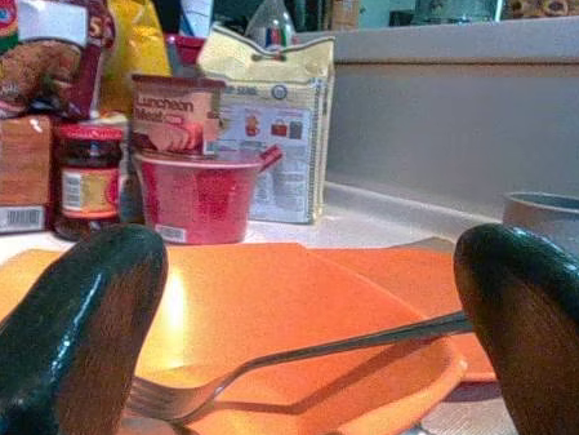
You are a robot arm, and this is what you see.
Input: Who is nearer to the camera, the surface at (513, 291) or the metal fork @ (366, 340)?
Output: the surface at (513, 291)
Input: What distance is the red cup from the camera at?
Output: roughly 0.486 meters
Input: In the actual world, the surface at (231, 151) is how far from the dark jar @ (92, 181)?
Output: roughly 0.167 meters
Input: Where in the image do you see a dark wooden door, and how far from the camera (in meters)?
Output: not in frame
